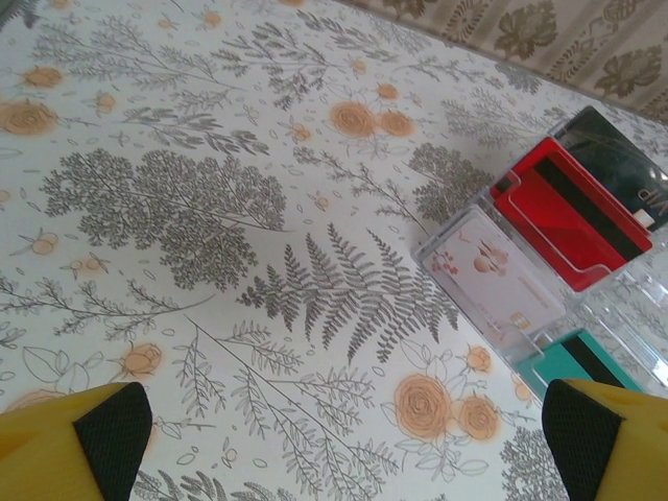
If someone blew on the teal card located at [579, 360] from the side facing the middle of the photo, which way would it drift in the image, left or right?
right
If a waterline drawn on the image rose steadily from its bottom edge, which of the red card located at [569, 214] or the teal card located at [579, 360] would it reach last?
the red card
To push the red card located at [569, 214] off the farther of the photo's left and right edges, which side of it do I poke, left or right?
right
